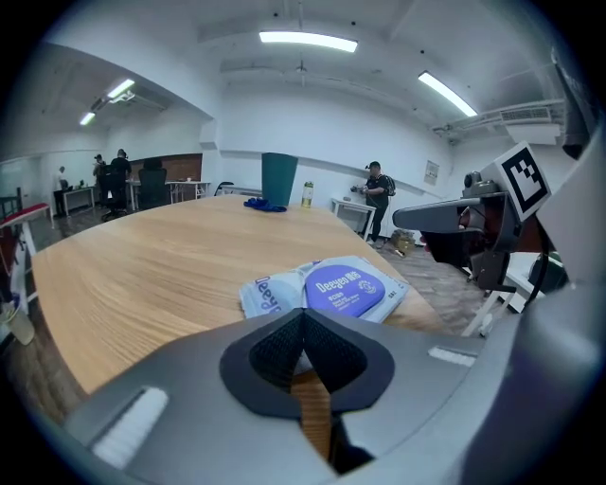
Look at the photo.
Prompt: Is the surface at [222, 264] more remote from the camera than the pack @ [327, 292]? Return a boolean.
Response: True

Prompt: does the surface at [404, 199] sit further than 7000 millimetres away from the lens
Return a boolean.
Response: False

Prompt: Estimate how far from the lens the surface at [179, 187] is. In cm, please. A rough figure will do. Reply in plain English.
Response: The surface at [179, 187] lies at roughly 267 centimetres from the camera.

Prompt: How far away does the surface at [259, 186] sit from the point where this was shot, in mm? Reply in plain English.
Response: The surface at [259, 186] appears at a camera distance of 2891 millimetres.

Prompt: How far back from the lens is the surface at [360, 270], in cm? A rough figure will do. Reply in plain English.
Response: From the lens, the surface at [360, 270] is about 18 centimetres away.

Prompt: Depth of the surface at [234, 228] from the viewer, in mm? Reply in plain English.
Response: Along the camera's viewing axis, the surface at [234, 228] is 345 millimetres out.

